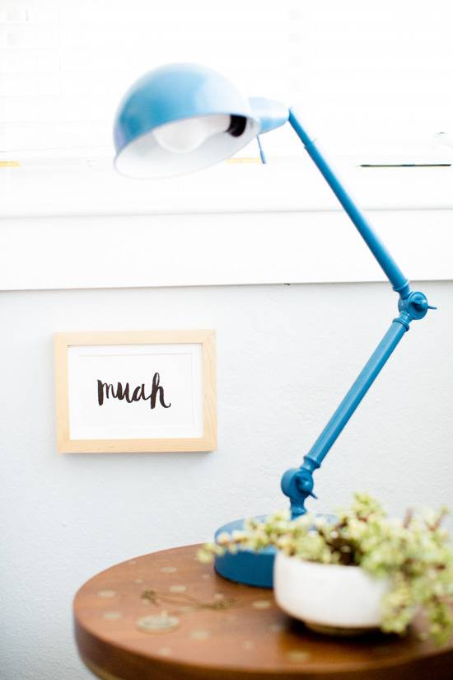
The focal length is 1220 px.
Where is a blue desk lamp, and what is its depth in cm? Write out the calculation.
Pixel: (209, 138)
Edge pixels: (184, 63), (271, 583)
Size in the image = √((271 - 184)² + (583 - 63)²) = 527 px
True size ≈ 56.3 cm
Depth = focal length × true size / size in the image = 1220 × 56.3 / 527 = 130.3 cm
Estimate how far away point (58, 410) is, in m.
1.62
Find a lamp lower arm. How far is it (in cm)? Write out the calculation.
Pixel: (349, 404)
Edge pixels: (291, 514), (420, 293)
Size in the image = √((420 - 291)² + (514 - 293)²) = 256 px
True size ≈ 28.6 cm
Depth = focal length × true size / size in the image = 1220 × 28.6 / 256 = 136.3 cm
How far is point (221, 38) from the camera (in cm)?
166.2
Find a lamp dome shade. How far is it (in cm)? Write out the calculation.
Pixel: (179, 121)
Edge pixels: (115, 141), (249, 103)
Size in the image = √((249 - 115)² + (141 - 103)²) = 139 px
True size ≈ 13.9 cm
Depth = focal length × true size / size in the image = 1220 × 13.9 / 139 = 122.0 cm
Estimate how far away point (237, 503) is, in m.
1.65
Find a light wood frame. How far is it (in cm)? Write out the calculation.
Pixel: (137, 340)
Edge pixels: (56, 391), (214, 391)
Size in the image = 214 - 56 = 158 px
True size ≈ 21.0 cm
Depth = focal length × true size / size in the image = 1220 × 21.0 / 158 = 162.2 cm
